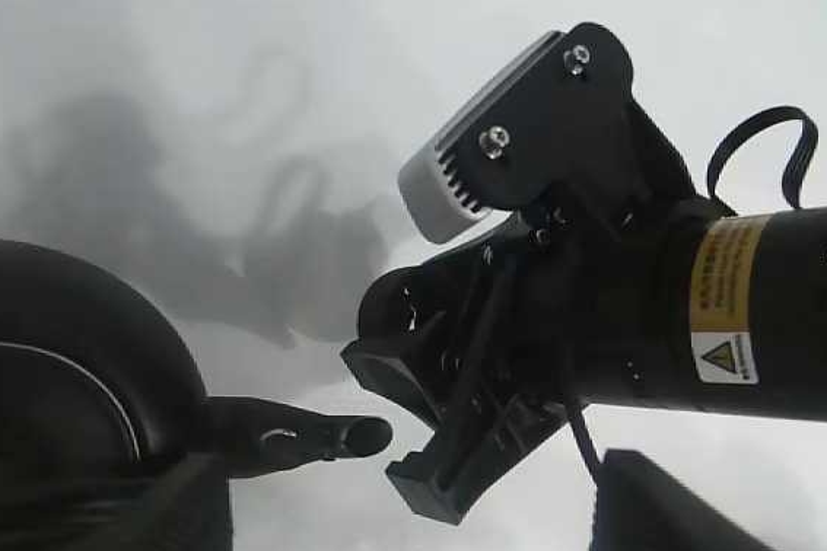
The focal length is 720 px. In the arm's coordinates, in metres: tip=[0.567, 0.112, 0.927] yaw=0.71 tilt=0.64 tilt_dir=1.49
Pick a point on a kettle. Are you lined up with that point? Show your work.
Kettle: pixel (32, 420)
Spot straight below the gripper: (213, 435)
Offset right in the image ≈ -0.051 m
Offset up in the image ≈ 0.007 m
Image right, in the arm's axes = (cos(yaw), sin(yaw)) = (cos(0.71), sin(0.71)) = (0.758, 0.652)
Image up, in the arm's axes = (-sin(yaw), cos(yaw)) = (-0.652, 0.758)
Move = offset right * image right + offset up * image up = -0.051 * (0.758, 0.652) + 0.007 * (-0.652, 0.758) = (-0.043, -0.028) m
Goal = tip + move = (0.567, 0.112) + (-0.043, -0.028) = (0.524, 0.084) m
Distance to move = sqrt((-0.043)^2 + (-0.028)^2) = 0.051 m
Lined up (within 0.02 m)? 0.051 >= 0.02, so no
